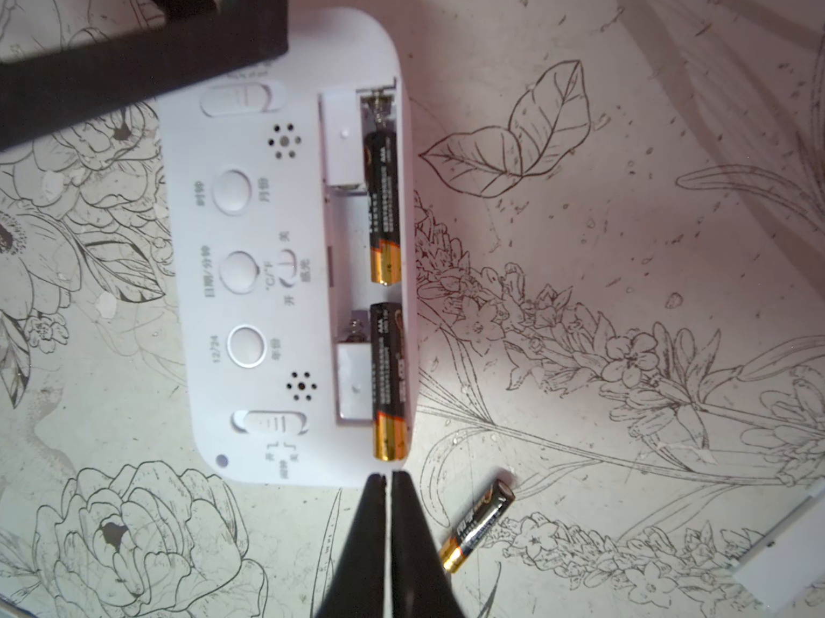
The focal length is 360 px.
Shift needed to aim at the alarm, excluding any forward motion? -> 3.6 centimeters to the left; 5.1 centimeters up
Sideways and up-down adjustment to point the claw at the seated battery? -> 0.0 centimeters to the left; 1.3 centimeters up
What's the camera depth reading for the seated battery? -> roughly 11.3 centimeters
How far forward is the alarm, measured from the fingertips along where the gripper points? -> roughly 4.2 centimeters
